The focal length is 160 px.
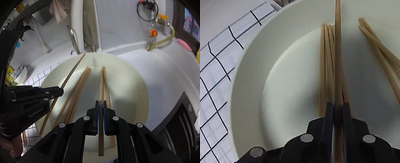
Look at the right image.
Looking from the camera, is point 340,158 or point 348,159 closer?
point 348,159

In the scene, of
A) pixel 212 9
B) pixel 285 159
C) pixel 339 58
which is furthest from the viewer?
pixel 212 9

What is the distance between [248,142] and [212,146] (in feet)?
0.376

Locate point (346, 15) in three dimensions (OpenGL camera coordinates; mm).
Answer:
(65, 95, -213)

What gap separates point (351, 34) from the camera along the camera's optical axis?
216mm

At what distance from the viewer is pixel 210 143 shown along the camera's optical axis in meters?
0.215

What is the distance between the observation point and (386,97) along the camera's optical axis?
178mm

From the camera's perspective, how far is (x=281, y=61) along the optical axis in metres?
0.215

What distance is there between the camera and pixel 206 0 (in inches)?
13.29

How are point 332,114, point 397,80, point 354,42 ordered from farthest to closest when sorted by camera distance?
point 354,42 > point 397,80 > point 332,114

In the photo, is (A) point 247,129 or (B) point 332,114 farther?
(A) point 247,129

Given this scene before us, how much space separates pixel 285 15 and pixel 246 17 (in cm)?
10.6

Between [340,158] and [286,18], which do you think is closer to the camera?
[340,158]

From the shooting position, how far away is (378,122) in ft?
0.555

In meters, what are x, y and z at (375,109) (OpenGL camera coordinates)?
(0.088, -0.035, -0.176)

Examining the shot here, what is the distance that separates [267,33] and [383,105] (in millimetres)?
162

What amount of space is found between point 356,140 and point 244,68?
0.430ft

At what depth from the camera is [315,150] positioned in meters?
0.077

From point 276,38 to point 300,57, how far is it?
0.135 ft

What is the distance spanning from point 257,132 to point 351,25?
194 mm

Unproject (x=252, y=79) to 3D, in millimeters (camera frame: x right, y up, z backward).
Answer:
(-55, 2, -179)

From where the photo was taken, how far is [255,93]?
187 millimetres

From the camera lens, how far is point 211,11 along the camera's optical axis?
1.076 ft
